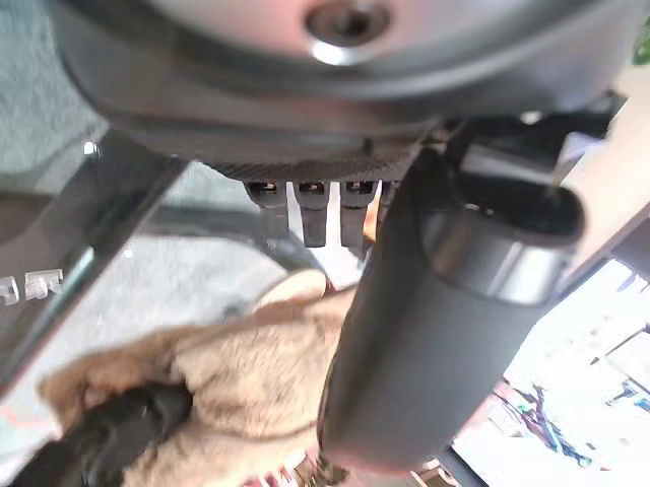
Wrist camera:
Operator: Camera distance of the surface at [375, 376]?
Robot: 6.9 cm
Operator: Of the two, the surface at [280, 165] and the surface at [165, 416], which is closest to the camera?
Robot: the surface at [280, 165]
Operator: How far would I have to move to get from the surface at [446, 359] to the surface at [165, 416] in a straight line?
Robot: 18.0 cm
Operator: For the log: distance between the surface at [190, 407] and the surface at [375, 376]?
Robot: 16.5 cm
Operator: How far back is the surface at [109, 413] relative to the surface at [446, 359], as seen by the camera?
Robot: 10.0 cm
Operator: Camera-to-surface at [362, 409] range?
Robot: 7.5 cm
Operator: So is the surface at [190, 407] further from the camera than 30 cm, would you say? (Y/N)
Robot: N
